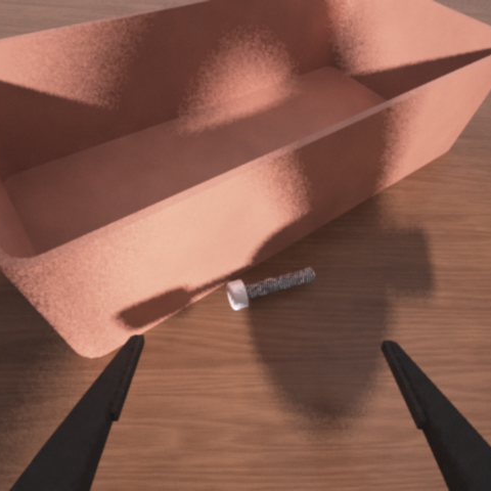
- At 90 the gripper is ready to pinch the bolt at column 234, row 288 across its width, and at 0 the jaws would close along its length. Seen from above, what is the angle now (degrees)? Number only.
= 21
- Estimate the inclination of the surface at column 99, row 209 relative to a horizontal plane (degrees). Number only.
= 0
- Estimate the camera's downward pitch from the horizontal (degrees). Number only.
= 54
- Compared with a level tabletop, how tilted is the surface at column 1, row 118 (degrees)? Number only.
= 90
